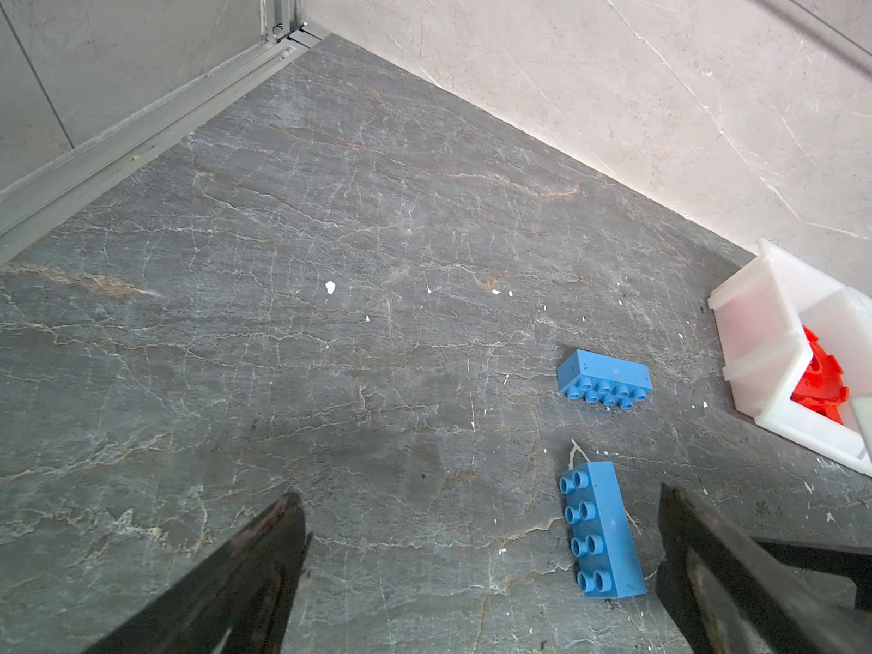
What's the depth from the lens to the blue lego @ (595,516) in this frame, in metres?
0.21 metres.
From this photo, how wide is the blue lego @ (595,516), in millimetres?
36 millimetres wide.
